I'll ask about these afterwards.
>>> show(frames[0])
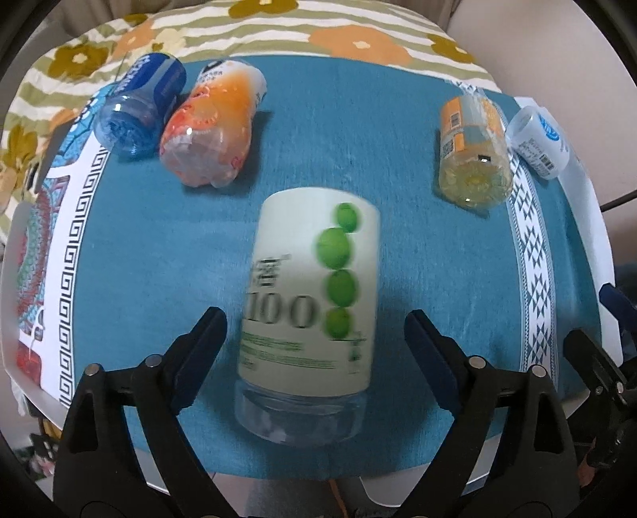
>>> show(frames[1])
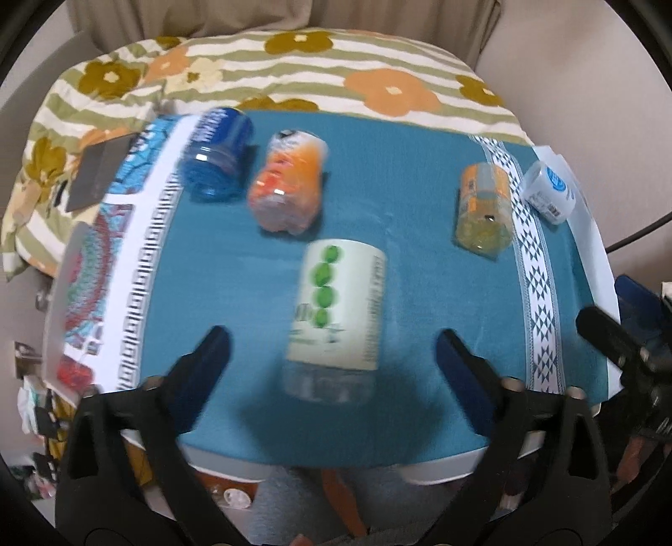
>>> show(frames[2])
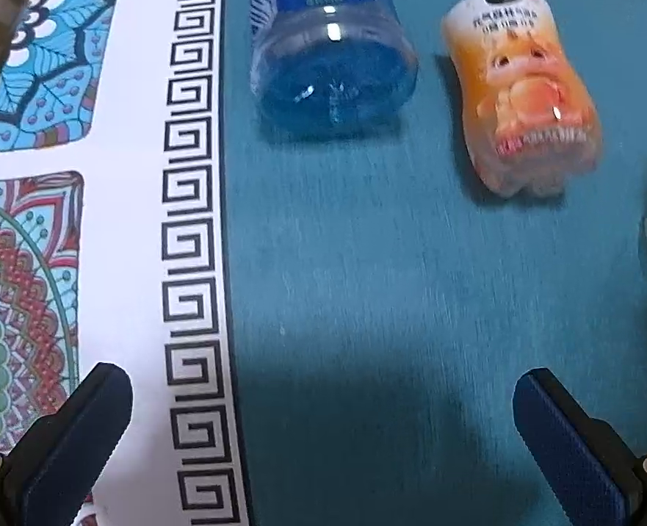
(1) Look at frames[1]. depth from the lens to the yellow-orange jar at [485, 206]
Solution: The range from the camera to the yellow-orange jar at [485, 206] is 8in.
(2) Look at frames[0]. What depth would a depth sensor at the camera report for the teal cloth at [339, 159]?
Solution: The camera sees the teal cloth at [339, 159] at a depth of 7in.
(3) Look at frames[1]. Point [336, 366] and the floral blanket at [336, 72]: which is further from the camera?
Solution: Between point [336, 366] and the floral blanket at [336, 72], the greater distance from the camera belongs to the floral blanket at [336, 72].
